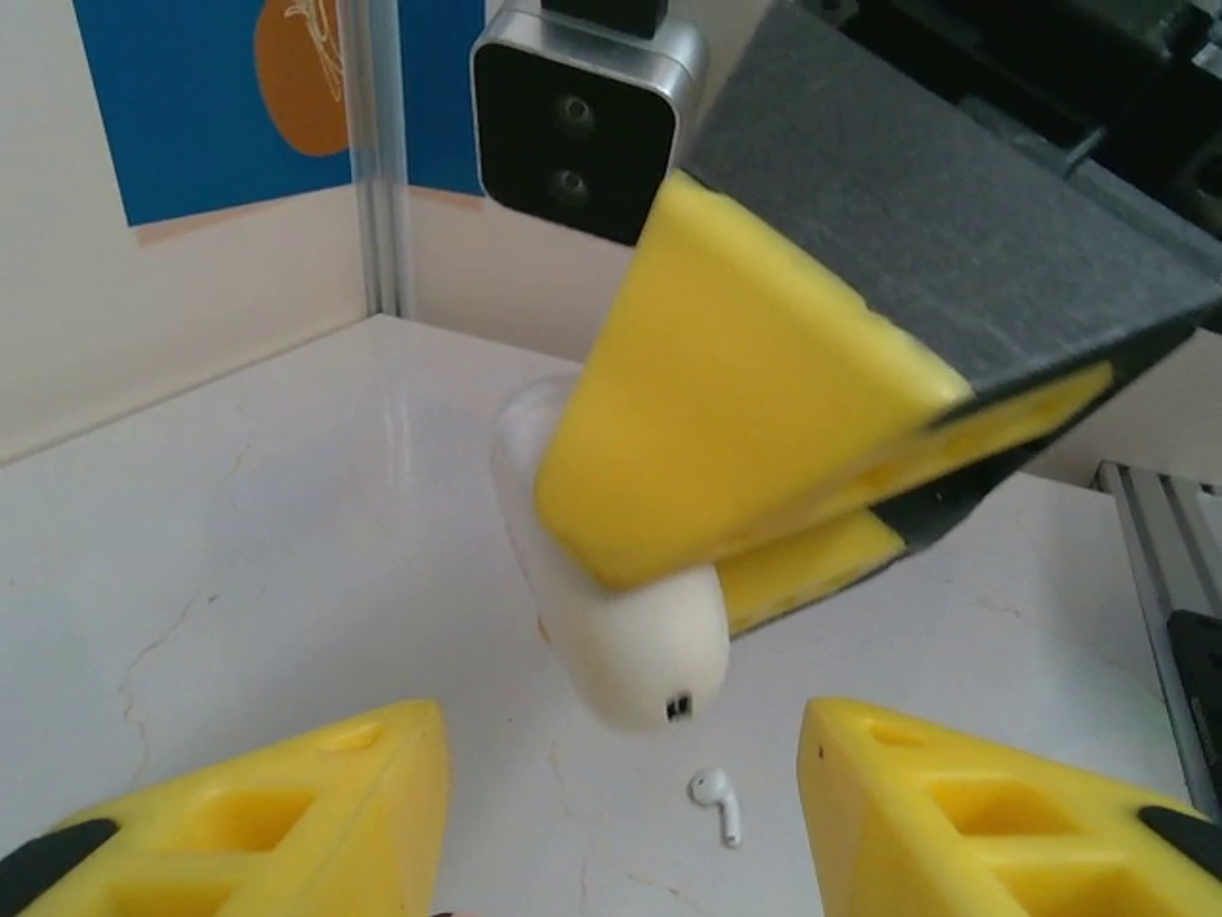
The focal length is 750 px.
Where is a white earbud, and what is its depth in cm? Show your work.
Pixel: (711, 788)
Edges: (702, 770), (738, 844)
Apparent span = √((738 − 702)² + (844 − 770)²) = 82 px
Actual span ≈ 3.3 cm
Depth = focal length × actual span ÷ apparent span = 750 × 3.3 ÷ 82 = 30.2 cm
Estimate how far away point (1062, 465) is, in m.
0.641
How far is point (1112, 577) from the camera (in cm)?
47.9
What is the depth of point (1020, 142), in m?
0.088
